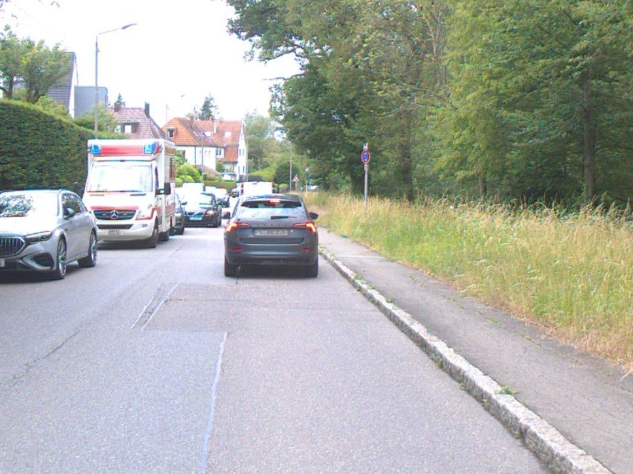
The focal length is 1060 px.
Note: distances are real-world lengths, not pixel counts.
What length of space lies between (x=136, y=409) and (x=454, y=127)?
83.6ft

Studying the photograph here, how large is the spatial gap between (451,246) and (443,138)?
14883 mm

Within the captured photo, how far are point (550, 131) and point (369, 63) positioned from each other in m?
19.6

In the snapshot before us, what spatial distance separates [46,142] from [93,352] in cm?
3229

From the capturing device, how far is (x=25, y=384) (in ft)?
27.0

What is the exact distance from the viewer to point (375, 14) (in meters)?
41.4

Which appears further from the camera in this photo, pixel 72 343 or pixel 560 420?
pixel 72 343

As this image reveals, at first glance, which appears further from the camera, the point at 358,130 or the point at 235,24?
the point at 235,24

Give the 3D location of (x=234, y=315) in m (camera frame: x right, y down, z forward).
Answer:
(-1.02, 0.92, 13.10)

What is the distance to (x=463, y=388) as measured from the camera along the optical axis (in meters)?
8.60

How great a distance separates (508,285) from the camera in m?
13.7

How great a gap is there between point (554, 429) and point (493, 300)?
7364mm

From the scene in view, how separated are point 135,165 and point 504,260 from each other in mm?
14668

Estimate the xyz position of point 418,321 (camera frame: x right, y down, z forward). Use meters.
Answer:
(1.12, 0.89, 11.78)

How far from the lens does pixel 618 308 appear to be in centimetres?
1015

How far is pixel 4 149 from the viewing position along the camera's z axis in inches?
1533

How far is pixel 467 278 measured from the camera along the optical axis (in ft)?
50.7

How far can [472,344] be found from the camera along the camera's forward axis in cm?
1014

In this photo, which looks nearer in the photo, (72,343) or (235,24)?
(72,343)

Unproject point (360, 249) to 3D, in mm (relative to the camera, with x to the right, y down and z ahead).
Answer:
(1093, 307, 26452)

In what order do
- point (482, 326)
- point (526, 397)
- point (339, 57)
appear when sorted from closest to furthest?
point (526, 397) < point (482, 326) < point (339, 57)

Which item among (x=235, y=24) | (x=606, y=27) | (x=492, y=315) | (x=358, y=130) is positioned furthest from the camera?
(x=235, y=24)

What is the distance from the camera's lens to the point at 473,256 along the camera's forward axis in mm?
16881
